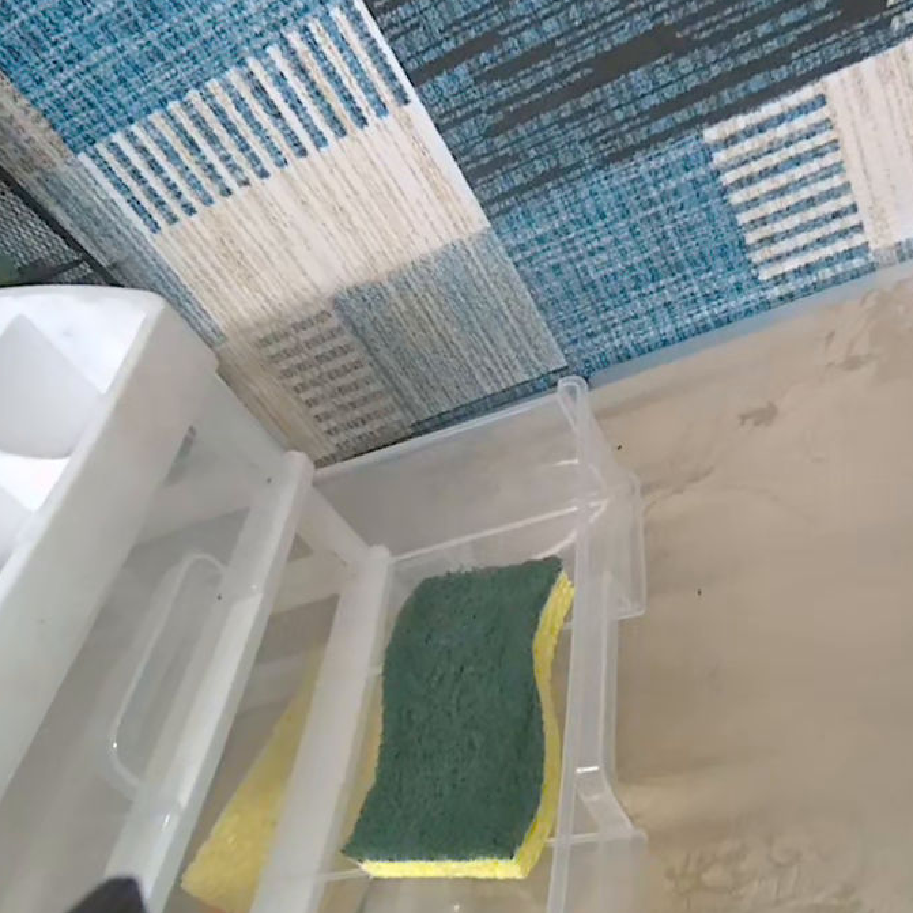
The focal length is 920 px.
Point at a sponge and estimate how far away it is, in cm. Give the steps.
Location: (464, 795)
Edges: (447, 875), (469, 572)
Span in the image = sqrt((469 - 447)^2 + (875 - 572)^2) = 304 px
True span: about 11.0 cm
Distance = focal length * true span / span in the image = 920 * 11.0 / 304 = 33.3 cm
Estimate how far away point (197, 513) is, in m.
0.367
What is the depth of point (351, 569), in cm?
45.1
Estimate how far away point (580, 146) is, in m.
0.545
